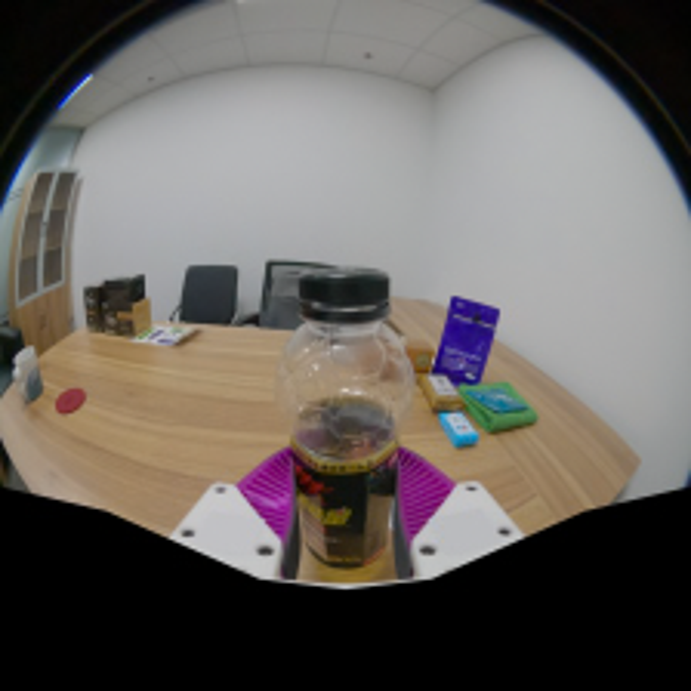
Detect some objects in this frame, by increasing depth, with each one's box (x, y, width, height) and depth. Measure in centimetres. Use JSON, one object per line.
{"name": "blue small box", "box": [438, 410, 40, 37], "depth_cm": 41.9}
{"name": "green cloth", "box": [457, 383, 80, 49], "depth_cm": 42.9}
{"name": "brown small box", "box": [420, 373, 46, 40], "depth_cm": 48.8}
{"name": "brown small box", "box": [114, 299, 37, 37], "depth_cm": 56.5}
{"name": "purple pouch", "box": [432, 296, 68, 90], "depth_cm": 58.1}
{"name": "brown small box", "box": [404, 339, 31, 34], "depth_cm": 58.4}
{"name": "magazine", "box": [133, 324, 64, 22], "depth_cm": 64.4}
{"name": "black office chair", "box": [241, 259, 92, 71], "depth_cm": 132.5}
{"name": "black office chair", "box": [170, 265, 68, 59], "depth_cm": 147.5}

